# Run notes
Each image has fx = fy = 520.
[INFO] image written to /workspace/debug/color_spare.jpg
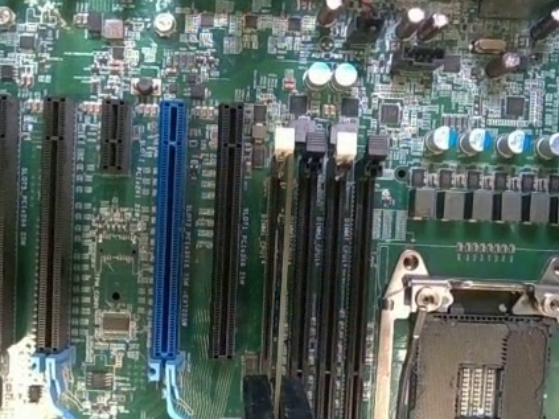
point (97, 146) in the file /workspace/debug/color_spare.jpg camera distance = 0.18 meters
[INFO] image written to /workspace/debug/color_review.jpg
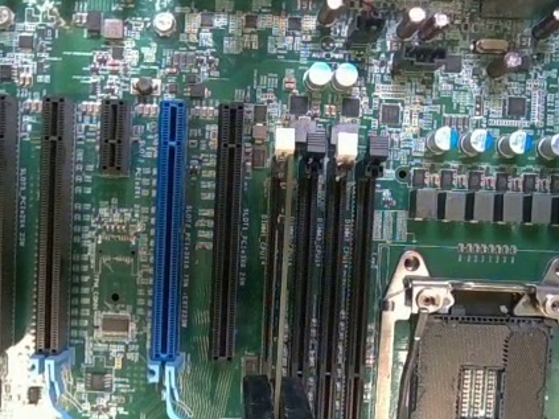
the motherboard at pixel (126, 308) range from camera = 0.18 meters
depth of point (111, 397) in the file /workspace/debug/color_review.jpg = 0.18 meters
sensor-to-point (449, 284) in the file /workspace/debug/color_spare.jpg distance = 0.19 meters
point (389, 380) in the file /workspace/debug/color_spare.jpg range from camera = 0.19 meters
